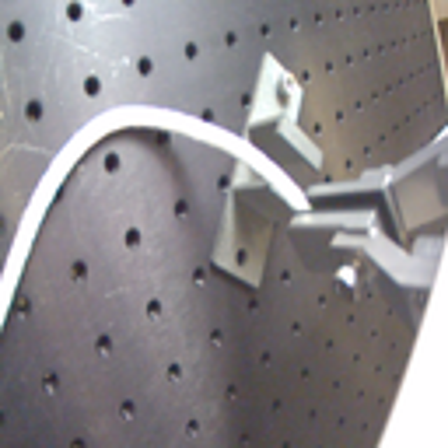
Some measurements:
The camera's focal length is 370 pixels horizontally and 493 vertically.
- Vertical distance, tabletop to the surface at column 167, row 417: 0.0 in
